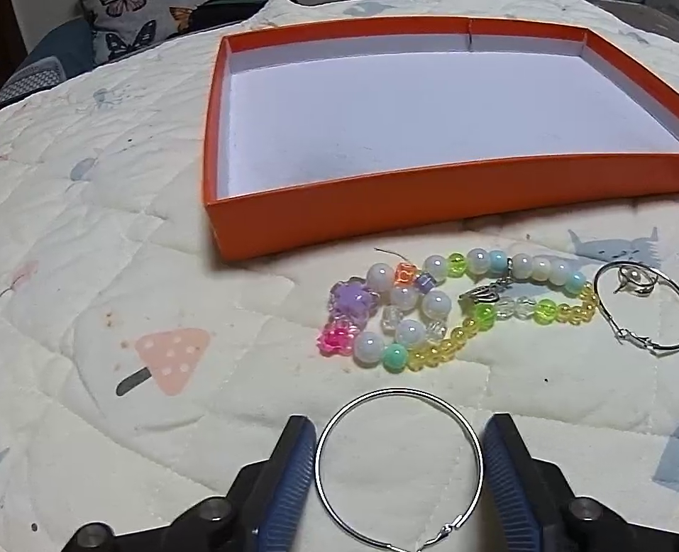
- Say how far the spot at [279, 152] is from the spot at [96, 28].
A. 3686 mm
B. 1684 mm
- B. 1684 mm
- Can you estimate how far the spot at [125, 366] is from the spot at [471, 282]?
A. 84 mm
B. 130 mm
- B. 130 mm
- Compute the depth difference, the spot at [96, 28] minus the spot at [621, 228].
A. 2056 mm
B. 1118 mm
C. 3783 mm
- B. 1118 mm
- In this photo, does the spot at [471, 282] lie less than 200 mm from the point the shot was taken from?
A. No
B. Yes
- B. Yes
